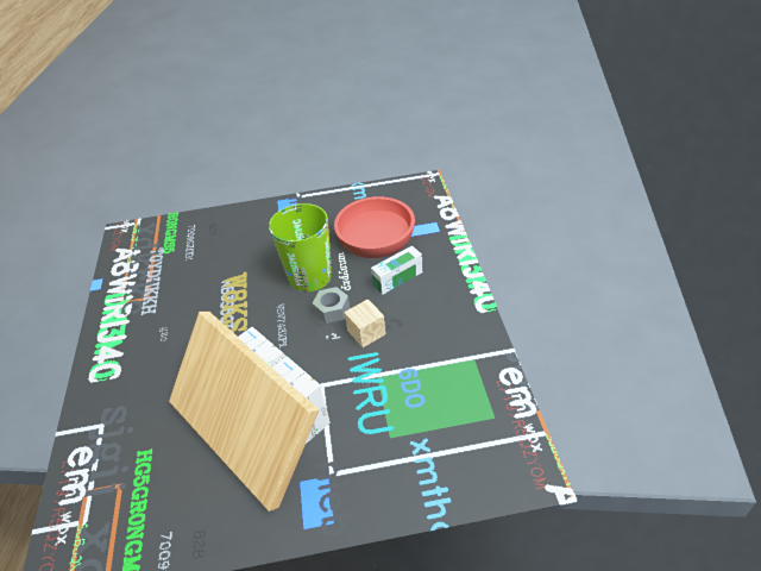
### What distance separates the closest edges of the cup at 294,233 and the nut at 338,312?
roughly 17 millimeters

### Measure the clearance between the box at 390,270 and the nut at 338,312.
roughly 37 millimeters

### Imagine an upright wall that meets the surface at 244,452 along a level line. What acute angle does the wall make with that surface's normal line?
roughly 52°

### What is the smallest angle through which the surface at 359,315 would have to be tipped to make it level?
roughly 1°

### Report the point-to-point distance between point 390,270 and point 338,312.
roughly 70 millimeters

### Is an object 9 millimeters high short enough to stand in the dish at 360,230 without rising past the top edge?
yes

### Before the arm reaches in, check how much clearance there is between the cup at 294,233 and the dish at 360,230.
roughly 24 millimeters

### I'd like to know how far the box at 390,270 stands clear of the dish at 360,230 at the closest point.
roughly 22 millimeters

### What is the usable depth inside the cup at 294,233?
roughly 72 millimeters

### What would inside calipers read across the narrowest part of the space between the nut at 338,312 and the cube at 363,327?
roughly 15 millimeters

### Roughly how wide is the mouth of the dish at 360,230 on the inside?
roughly 85 millimeters

